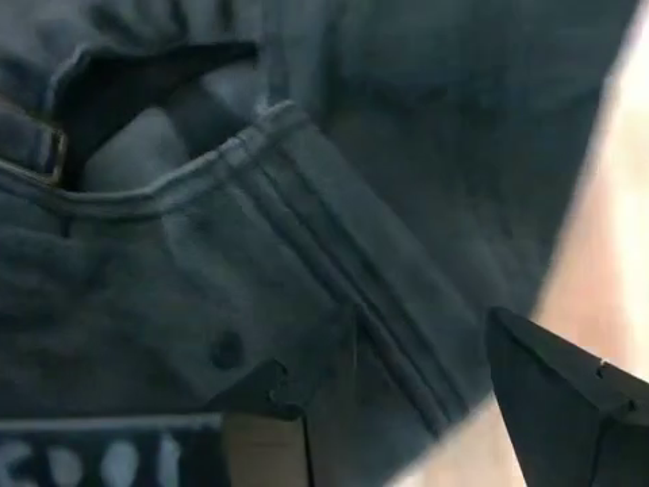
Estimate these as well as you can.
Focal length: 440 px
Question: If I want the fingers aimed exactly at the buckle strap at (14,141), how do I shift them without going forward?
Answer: Left by 9.4cm and up by 4.5cm.

